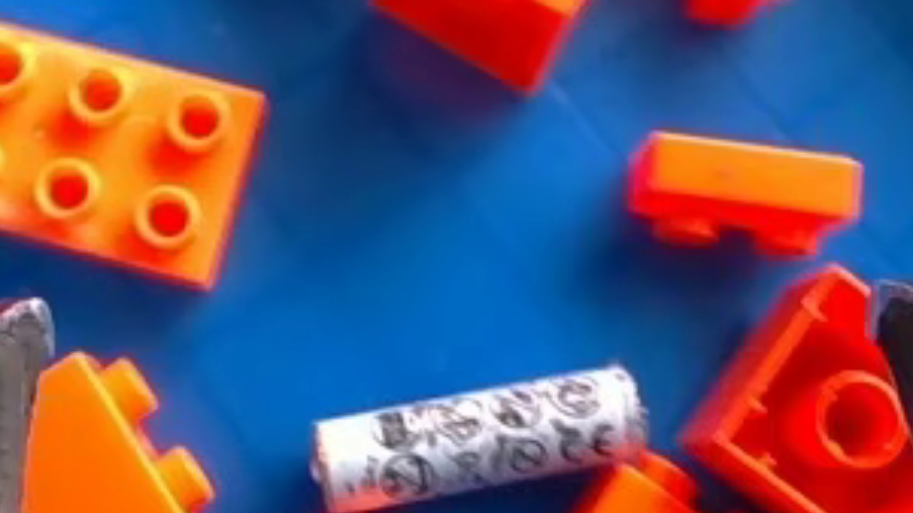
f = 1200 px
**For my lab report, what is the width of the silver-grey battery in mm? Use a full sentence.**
Edge to edge, the silver-grey battery spans 13 millimetres.

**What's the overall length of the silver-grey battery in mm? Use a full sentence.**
Measured along its longest side, the silver-grey battery is about 47 millimetres.

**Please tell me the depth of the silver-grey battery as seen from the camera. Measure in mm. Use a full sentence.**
Along the camera's viewing axis, the silver-grey battery is 168 millimetres out.

